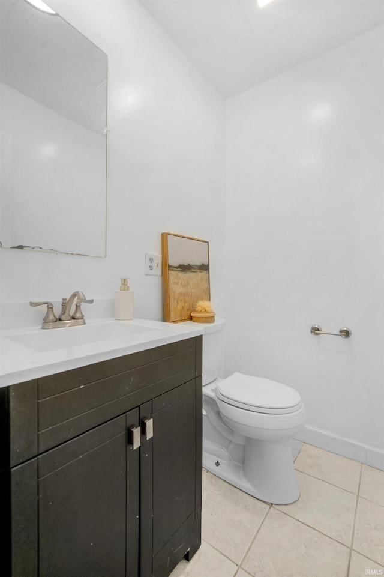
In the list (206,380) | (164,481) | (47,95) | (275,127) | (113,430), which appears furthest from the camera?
(275,127)

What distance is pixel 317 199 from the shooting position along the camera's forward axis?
5.64 feet

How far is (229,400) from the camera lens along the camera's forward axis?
1321 mm

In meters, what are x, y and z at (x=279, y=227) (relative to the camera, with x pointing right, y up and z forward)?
(0.62, 0.43, 1.87)

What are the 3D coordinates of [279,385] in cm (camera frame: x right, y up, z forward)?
(48, -52, 144)

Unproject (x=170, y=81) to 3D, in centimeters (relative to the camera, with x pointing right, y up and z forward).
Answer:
(-13, 125, 160)

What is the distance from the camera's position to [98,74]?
120cm

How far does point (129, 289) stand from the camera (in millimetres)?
1312

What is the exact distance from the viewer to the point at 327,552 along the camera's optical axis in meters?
1.02

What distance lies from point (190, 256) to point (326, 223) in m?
0.89

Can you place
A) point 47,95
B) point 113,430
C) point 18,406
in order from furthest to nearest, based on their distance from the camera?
point 47,95
point 113,430
point 18,406

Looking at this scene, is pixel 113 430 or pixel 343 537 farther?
pixel 343 537

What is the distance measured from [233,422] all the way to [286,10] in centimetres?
220

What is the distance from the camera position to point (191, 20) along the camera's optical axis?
59.1 inches

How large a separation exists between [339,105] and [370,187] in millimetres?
559

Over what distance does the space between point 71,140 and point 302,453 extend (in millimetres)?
2099

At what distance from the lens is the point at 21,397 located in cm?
49

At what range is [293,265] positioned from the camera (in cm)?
182

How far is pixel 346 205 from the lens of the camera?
1.62 meters

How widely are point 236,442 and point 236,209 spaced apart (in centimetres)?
158

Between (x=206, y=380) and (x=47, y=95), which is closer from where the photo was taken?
(x=47, y=95)

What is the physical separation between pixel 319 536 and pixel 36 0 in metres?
2.38

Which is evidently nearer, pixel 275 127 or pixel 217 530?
pixel 217 530
